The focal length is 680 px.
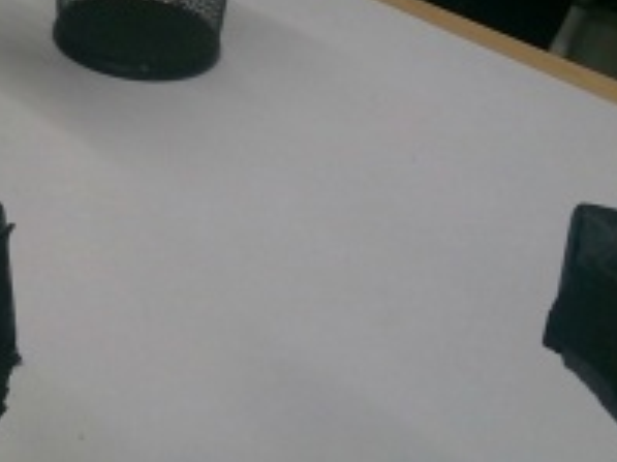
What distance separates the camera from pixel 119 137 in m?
0.260

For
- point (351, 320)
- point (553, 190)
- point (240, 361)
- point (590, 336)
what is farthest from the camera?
point (553, 190)

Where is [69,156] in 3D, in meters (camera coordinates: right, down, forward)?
(-0.090, -0.028, 0.244)

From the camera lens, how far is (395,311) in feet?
0.739

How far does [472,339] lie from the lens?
0.225 metres

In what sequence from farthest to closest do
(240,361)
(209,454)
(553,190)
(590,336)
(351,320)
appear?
(553,190)
(351,320)
(240,361)
(209,454)
(590,336)

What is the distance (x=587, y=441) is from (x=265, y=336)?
95mm

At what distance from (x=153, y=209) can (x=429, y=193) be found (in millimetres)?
116

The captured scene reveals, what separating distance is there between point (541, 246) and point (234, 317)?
13.3 centimetres

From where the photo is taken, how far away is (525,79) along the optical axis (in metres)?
0.405

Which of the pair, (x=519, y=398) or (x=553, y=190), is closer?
(x=519, y=398)

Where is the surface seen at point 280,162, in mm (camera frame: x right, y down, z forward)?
(-12, -28, 276)

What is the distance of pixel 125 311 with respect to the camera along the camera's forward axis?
0.195 metres

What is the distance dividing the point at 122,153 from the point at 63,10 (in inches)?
3.61

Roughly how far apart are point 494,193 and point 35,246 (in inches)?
7.45

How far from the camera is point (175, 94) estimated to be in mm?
297

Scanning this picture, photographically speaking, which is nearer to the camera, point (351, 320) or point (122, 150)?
point (351, 320)

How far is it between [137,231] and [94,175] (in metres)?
0.034

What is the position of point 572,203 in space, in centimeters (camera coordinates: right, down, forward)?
(11.2, -1.3, 30.6)

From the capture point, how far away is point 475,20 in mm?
1708

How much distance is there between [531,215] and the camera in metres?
0.291

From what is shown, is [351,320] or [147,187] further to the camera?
[147,187]

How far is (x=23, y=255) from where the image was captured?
7.88 inches
